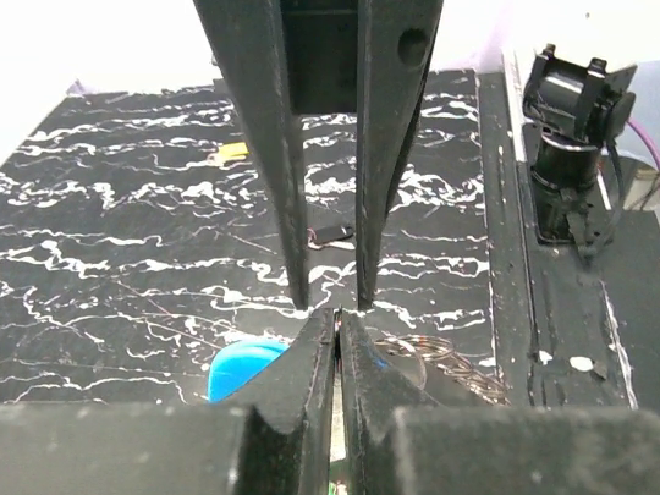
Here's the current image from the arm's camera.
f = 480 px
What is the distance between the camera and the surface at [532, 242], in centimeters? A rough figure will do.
Estimated at 48 centimeters.

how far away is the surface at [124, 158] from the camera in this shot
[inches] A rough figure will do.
That's 27 inches.

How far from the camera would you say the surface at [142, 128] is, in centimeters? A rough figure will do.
Its depth is about 74 centimeters.

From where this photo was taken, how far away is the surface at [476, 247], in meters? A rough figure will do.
0.48 meters, roughly.

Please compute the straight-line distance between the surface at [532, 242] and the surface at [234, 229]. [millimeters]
That's roughly 326 millimeters.

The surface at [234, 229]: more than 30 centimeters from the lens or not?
yes

